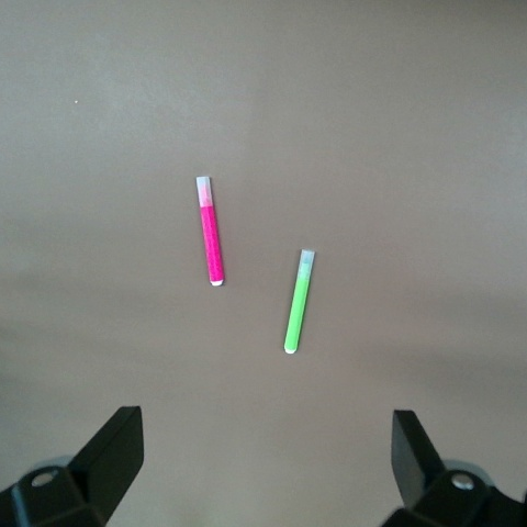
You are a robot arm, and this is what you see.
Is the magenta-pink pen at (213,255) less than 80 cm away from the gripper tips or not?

Yes

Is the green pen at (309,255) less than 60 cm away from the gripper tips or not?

Yes

